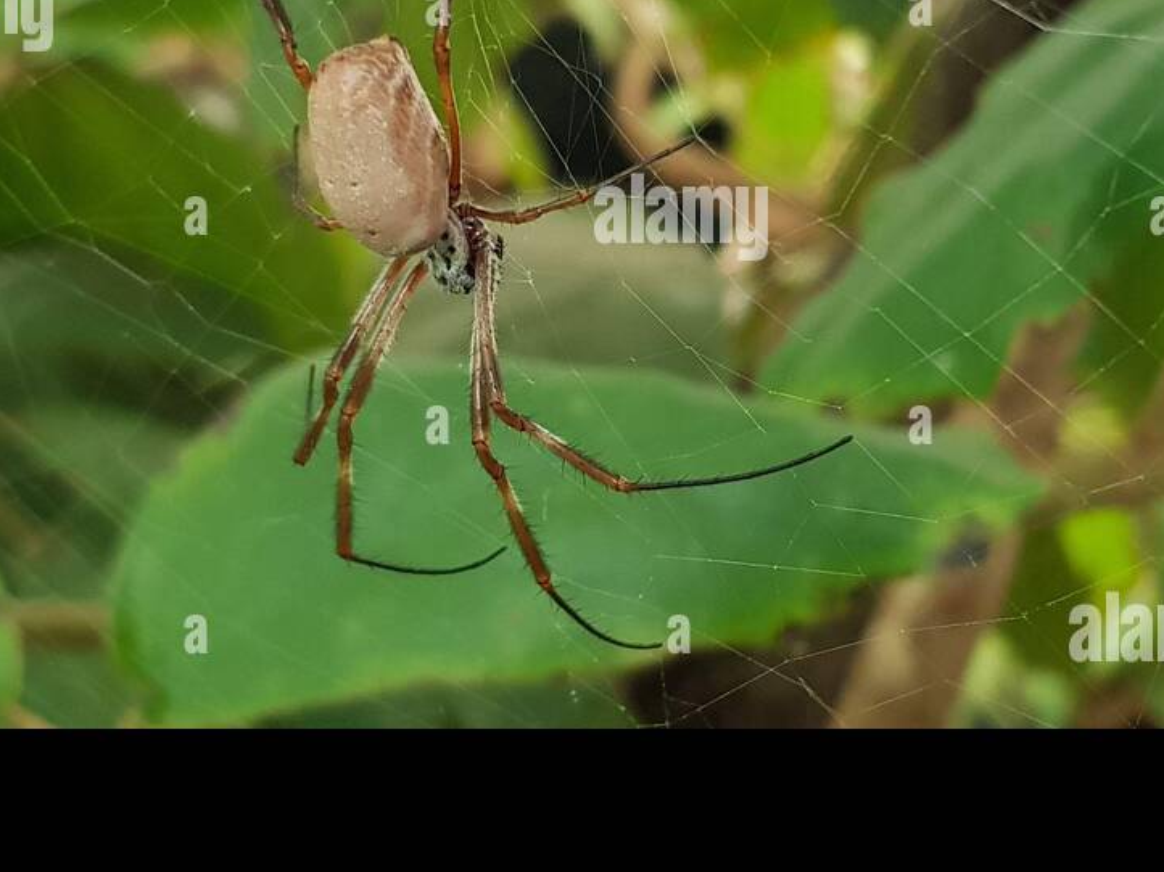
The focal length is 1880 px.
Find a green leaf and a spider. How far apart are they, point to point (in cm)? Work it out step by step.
Green leaf: pixel (449, 510), depth ≈ 20.0 cm
Spider: pixel (429, 222), depth ≈ 17.9 cm
Gap in the image plane ≈ 3.0 cm
Depth gap = 20.0 - 17.9 = 2.1 cm
Straight-line distance = √(gap in the image plane² + depth gap²) = √(3.0² + 2.1²) = 3.7 cm
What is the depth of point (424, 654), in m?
0.182
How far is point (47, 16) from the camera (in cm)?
23.0
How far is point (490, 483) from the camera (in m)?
0.195
